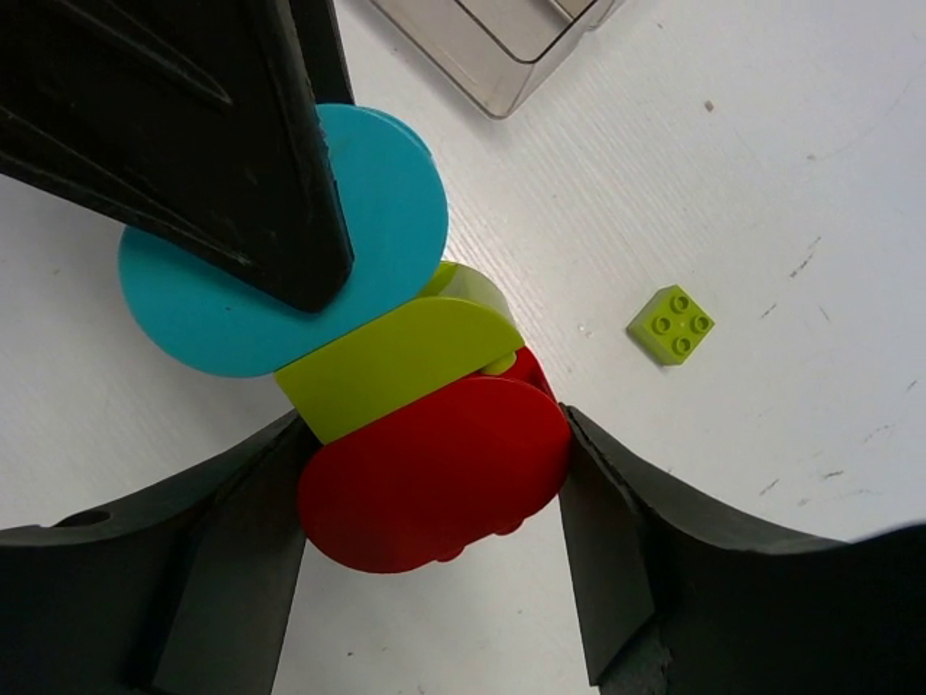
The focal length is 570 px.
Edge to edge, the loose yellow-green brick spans 3.6 centimetres.
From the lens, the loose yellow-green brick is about 30.4 centimetres away.
